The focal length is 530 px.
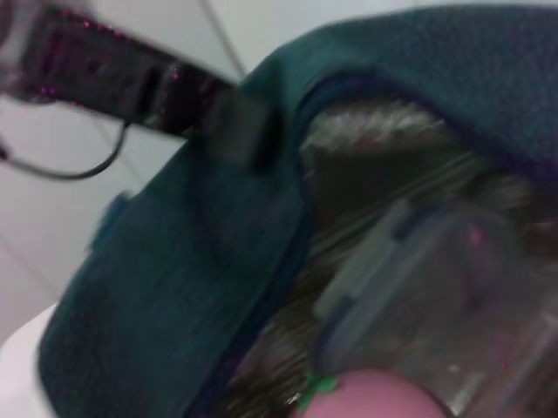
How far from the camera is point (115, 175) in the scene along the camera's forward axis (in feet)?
4.11

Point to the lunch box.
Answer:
(419, 288)

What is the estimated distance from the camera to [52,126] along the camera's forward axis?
1175mm

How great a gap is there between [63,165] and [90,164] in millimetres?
57

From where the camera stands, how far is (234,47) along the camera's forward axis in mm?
1123

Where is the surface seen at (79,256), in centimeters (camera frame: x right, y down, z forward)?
(-50.3, 11.3, 130.6)

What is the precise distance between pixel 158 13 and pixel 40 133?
36.9cm

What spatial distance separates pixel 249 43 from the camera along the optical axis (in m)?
1.01

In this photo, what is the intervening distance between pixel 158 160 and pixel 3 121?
33.1 centimetres

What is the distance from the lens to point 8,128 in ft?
3.77

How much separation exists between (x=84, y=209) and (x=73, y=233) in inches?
2.65

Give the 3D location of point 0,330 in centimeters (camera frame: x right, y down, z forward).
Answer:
(-69.9, 29.5, 131.0)

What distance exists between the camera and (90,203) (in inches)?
49.52

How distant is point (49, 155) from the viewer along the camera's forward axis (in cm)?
119.3

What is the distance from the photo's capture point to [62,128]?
1.18 meters
